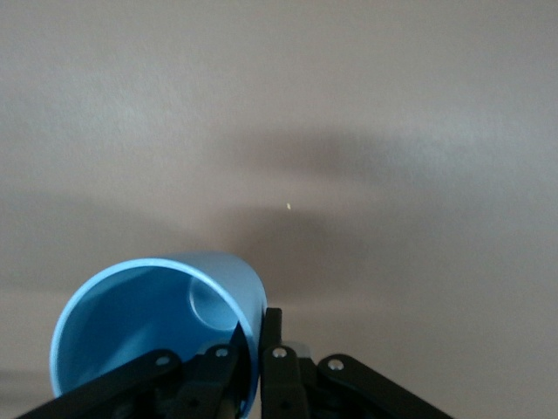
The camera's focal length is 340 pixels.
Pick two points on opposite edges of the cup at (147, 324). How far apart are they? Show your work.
Physical span ≈ 7.6 cm
Opposite edges: (61, 316), (259, 336)
Span in the image = √((259 − 61)² + (336 − 316)²) = 199 px
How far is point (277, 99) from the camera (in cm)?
25.3
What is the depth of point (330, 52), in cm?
24.9
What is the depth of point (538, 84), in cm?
27.1
